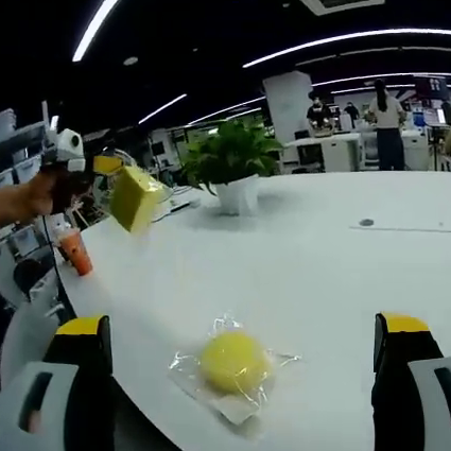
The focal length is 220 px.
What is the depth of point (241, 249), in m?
0.577
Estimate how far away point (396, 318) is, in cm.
8.2
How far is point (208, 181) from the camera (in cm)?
78.6
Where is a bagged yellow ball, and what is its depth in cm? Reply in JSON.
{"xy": [235, 362], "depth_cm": 22.3}
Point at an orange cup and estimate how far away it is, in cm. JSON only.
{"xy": [72, 245], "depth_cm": 59.4}
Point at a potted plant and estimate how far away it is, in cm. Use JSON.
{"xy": [227, 160], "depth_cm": 70.1}
